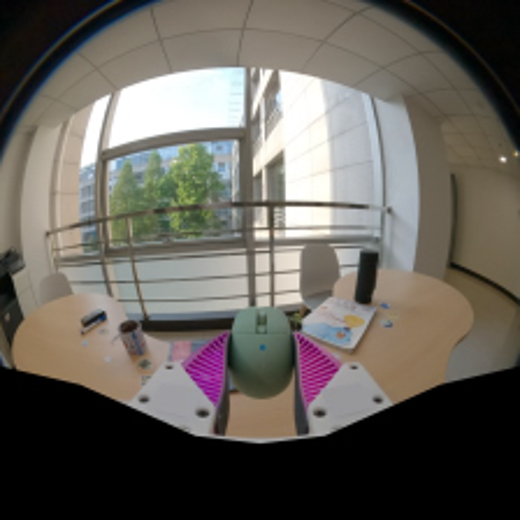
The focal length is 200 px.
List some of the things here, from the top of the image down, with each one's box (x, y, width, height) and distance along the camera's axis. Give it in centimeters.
white chair: [299, 244, 42, 65]; 150.1 cm
black cylindrical speaker: [355, 248, 23, 56]; 70.0 cm
white illustrated book: [302, 297, 74, 54]; 60.2 cm
patterned cup: [118, 320, 28, 35]; 43.4 cm

